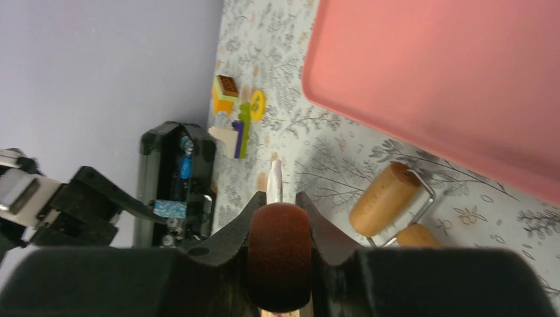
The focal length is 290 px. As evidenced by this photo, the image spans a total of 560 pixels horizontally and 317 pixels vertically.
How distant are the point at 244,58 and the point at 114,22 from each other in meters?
0.385

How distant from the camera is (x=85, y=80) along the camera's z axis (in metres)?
0.691

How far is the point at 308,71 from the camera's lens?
330mm

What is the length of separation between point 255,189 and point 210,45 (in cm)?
52.4

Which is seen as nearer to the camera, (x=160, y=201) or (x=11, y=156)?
(x=11, y=156)

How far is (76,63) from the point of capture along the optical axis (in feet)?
2.207

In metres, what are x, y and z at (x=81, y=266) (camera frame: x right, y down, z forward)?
(-0.029, 0.015, 0.040)

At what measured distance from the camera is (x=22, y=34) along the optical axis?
61.5cm

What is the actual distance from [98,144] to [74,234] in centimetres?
46.0

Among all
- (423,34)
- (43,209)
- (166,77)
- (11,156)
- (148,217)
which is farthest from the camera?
(166,77)

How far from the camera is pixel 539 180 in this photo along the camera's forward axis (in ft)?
0.473

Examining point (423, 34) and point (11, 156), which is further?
point (11, 156)

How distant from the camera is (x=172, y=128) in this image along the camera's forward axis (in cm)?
71.0

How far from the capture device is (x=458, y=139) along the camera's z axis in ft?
0.598

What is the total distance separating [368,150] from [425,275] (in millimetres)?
224

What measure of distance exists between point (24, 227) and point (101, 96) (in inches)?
16.33

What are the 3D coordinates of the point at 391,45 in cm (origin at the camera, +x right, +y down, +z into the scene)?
(9.0, -9.6, 23.3)

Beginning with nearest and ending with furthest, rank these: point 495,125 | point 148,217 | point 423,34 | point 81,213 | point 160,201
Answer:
point 495,125 < point 423,34 < point 81,213 < point 148,217 < point 160,201

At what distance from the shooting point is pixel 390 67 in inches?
9.18

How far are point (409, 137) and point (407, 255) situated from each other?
191 mm

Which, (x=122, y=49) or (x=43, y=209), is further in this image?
(x=122, y=49)

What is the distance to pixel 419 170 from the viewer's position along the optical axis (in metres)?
0.209

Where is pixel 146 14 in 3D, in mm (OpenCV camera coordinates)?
(-339, -368, 706)
